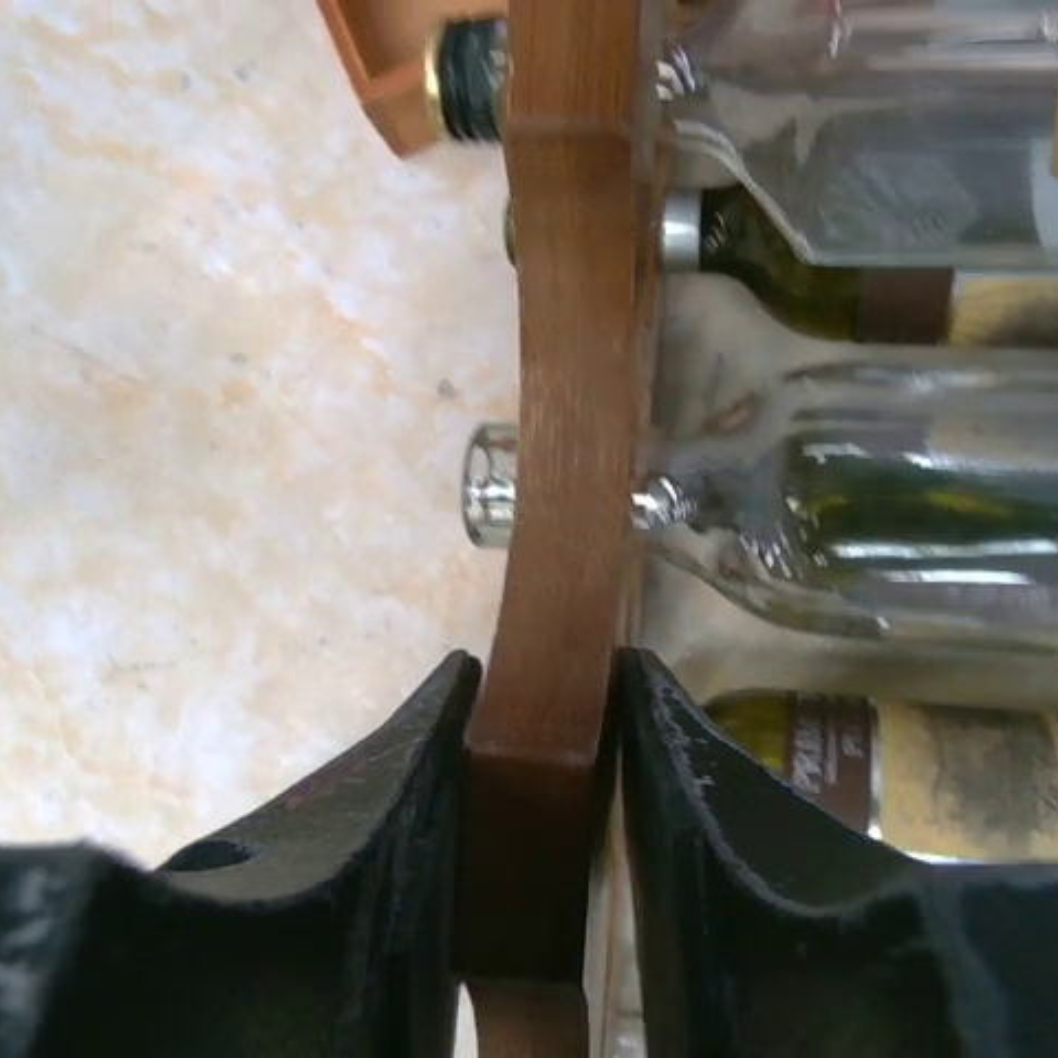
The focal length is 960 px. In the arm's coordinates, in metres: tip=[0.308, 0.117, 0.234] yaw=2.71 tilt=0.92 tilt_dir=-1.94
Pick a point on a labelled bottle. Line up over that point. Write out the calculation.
Labelled bottle: pixel (964, 783)
Spot straight below the gripper: (552, 666)
Offset right in the picture ≈ 0.106 m
Offset up in the picture ≈ -0.045 m
Picture right, in the arm's axes = (cos(yaw), sin(yaw)) = (cos(2.71), sin(2.71)) = (-0.908, 0.418)
Picture up, in the arm's axes = (-sin(yaw), cos(yaw)) = (-0.418, -0.908)
Move = offset right × picture right + offset up × picture up = 0.106 × (-0.908, 0.418) + (-0.045) × (-0.418, -0.908) = (-0.077, 0.085) m
Goal = tip + move = (0.308, 0.117) + (-0.077, 0.085) = (0.231, 0.202) m
Distance to move = √((-0.077)² + 0.085²) = 0.115 m
Lined up before moving (within 0.02 m)? 0.115 ≥ 0.02, so no
